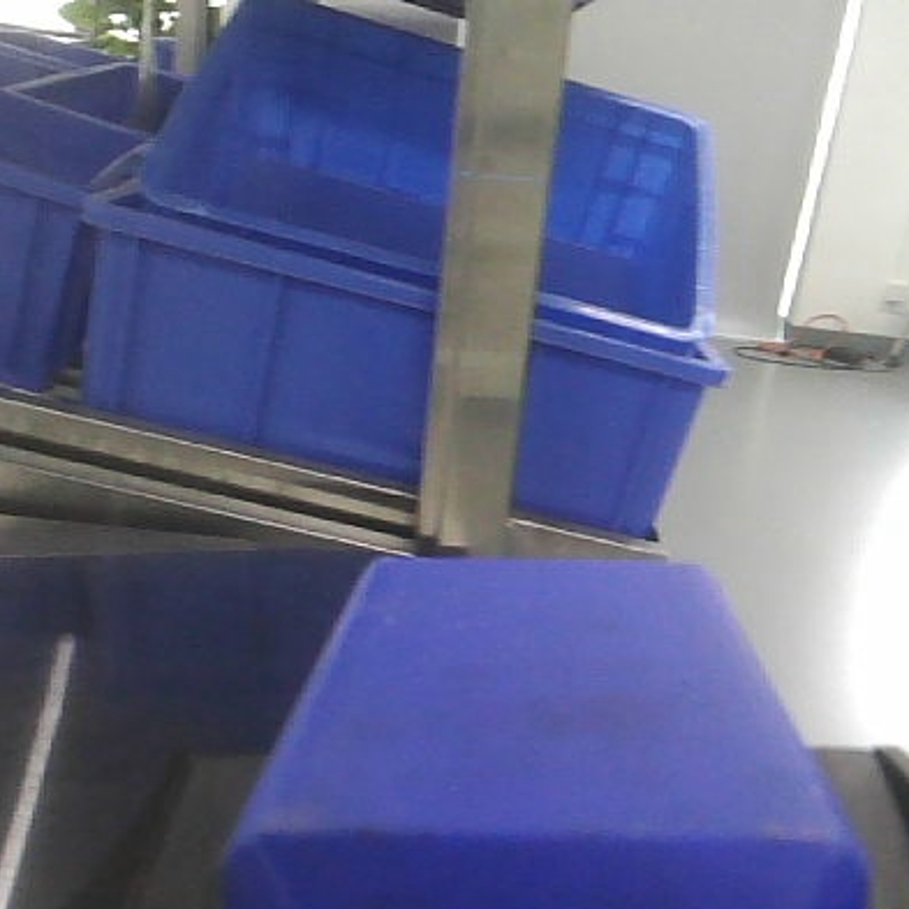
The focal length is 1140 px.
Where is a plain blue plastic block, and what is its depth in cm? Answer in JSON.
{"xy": [547, 866], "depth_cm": 7.1}
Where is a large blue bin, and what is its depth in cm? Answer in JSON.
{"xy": [239, 336], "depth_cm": 83.4}
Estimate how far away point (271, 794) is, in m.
0.08
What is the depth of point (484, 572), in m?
0.12
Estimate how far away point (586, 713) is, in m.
0.09
